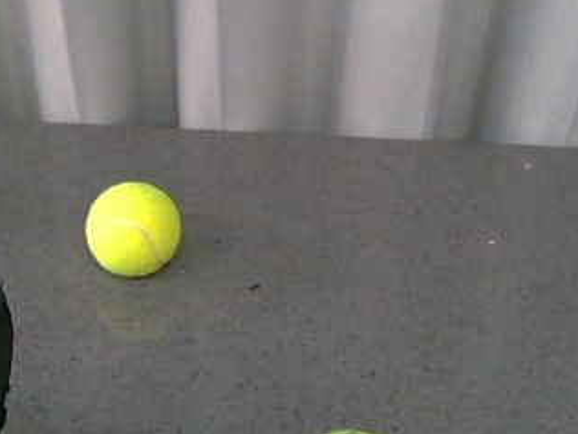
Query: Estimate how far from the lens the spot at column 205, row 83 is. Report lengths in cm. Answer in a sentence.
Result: The spot at column 205, row 83 sits 69.6 centimeters from the camera.
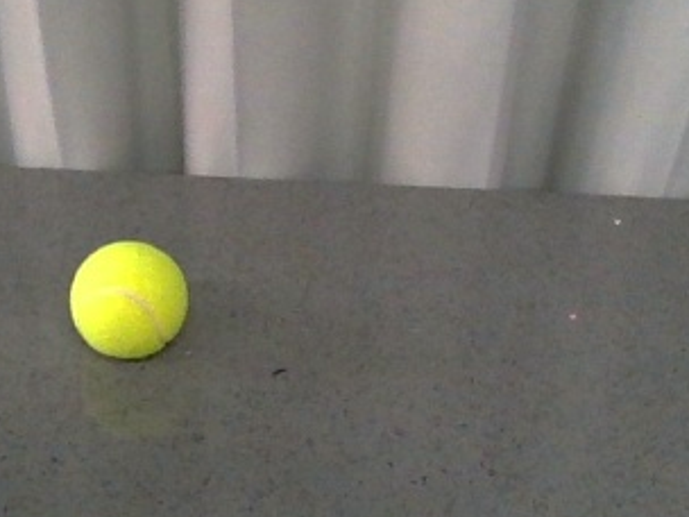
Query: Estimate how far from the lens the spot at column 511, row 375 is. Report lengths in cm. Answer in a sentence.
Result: The spot at column 511, row 375 sits 54.2 centimeters from the camera.
